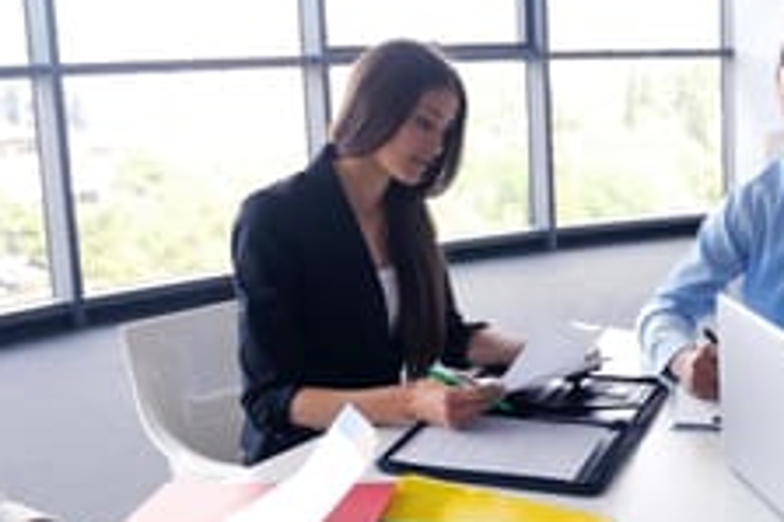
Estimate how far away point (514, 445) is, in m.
1.62
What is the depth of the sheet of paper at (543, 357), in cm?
173.0
